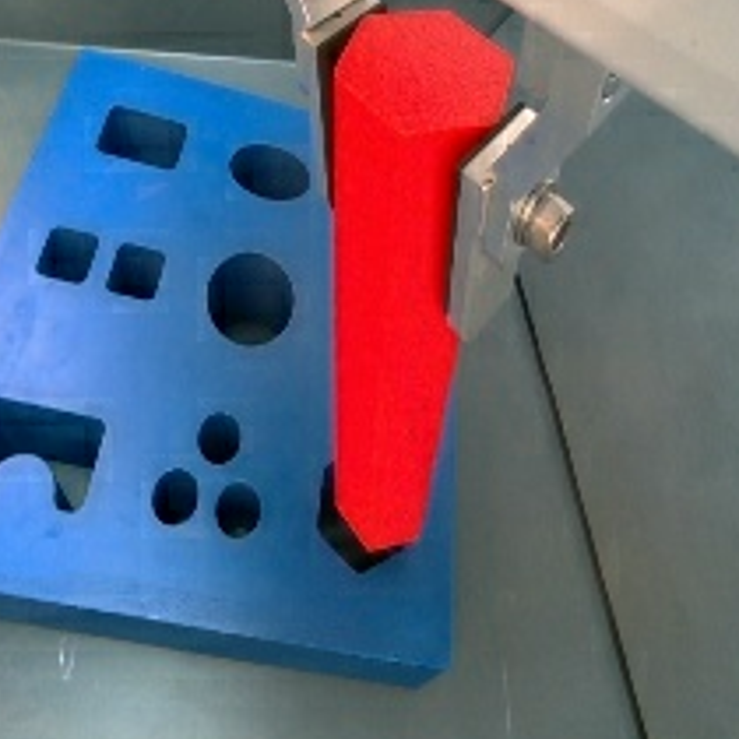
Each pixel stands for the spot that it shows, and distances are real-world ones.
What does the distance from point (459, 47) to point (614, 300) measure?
0.818 feet

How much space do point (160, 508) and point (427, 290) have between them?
162 mm

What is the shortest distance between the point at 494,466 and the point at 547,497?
0.034 metres

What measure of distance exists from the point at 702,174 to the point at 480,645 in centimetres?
23.8

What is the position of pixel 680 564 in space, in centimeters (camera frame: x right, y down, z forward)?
(16.2, 7.6, 28.2)

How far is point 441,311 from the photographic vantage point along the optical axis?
140mm

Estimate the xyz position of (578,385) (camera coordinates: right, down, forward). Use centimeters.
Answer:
(12.9, 0.7, 33.6)

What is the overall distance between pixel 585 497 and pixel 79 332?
0.908ft

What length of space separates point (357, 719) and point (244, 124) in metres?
0.249

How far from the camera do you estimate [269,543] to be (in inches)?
9.24

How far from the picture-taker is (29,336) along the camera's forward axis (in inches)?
9.76

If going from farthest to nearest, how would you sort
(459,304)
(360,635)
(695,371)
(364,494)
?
(695,371)
(360,635)
(364,494)
(459,304)

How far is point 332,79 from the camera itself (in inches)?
4.91

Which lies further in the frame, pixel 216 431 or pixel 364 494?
pixel 216 431

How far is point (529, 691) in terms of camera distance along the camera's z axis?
0.282m

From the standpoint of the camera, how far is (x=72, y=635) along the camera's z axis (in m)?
0.253

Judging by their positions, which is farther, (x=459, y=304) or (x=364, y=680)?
(x=364, y=680)

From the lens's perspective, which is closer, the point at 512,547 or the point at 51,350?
the point at 51,350

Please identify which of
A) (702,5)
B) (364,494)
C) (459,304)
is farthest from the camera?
(364,494)

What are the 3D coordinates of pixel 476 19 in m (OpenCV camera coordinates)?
(0.086, -0.211, 0.428)

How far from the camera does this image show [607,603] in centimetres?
30.7

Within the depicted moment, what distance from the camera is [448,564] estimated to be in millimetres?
246

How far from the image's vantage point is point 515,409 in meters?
0.343
